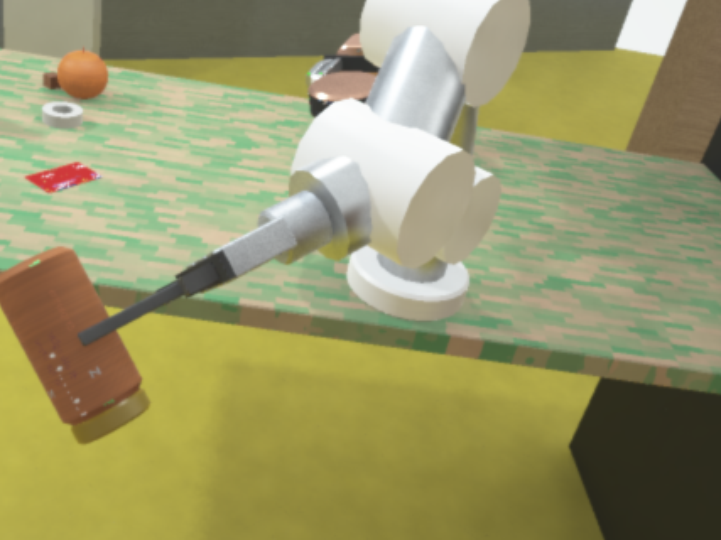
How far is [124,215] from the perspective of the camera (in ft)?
3.165

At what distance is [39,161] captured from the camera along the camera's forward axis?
1038 millimetres

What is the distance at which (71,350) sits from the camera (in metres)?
0.523

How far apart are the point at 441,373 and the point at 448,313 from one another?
1.200 meters

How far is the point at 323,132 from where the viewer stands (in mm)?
657

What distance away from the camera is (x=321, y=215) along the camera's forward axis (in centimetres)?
62.7

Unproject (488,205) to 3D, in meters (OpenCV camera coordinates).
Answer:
(0.140, -0.072, 0.880)

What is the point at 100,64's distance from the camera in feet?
3.981

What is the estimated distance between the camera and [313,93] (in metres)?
0.880

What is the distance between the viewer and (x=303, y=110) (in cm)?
138.5

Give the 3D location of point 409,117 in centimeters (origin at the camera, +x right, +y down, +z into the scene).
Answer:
(4.1, -12.7, 66.2)

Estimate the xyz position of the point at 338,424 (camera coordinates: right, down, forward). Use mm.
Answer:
(-51, 356, 1839)

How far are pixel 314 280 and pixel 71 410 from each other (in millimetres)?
433

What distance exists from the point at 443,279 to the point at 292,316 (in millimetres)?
181

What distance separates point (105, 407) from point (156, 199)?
0.525 meters

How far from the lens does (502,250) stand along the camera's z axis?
1087 mm
